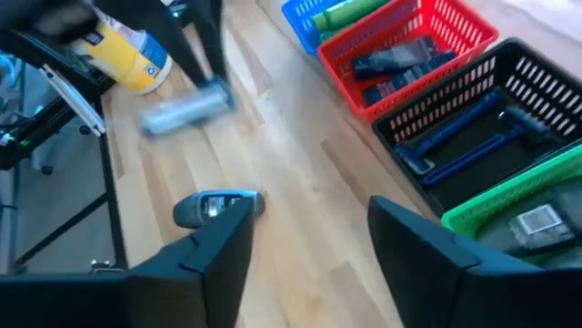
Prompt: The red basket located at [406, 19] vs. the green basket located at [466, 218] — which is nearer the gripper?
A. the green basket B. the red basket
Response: A

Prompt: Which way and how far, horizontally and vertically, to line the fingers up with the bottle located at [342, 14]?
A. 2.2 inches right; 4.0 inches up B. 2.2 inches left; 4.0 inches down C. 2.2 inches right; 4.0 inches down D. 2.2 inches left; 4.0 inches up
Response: A

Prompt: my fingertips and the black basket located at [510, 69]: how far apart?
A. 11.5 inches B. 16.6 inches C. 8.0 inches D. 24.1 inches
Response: A

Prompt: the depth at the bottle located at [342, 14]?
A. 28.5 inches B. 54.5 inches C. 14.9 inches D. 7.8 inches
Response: C

